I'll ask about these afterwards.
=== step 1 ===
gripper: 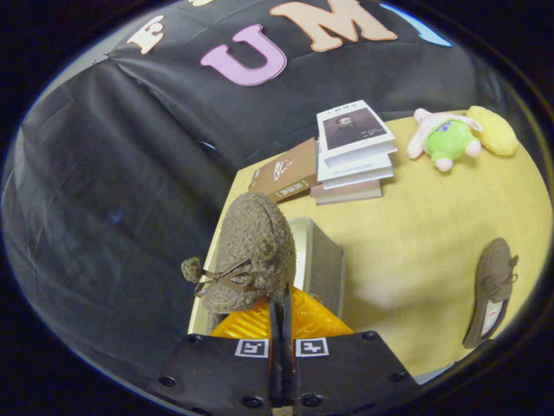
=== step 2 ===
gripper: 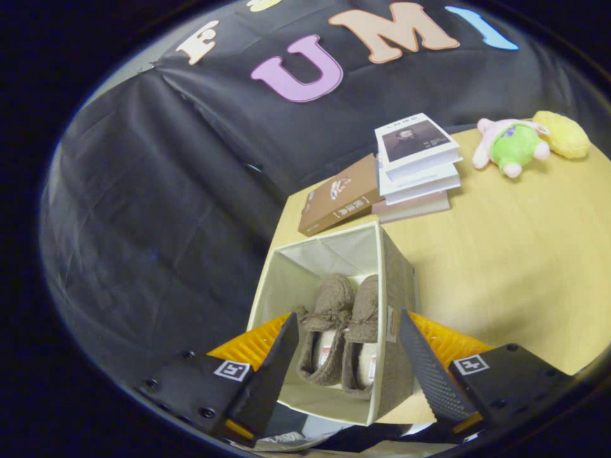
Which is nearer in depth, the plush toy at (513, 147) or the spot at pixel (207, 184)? It looks like the plush toy at (513, 147) is nearer.
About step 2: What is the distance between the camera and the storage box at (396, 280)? 21.4 cm from the camera.
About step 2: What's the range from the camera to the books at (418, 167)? I'd estimate 35.4 cm.
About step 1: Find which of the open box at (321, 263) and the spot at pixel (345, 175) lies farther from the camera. My answer is the spot at pixel (345, 175).
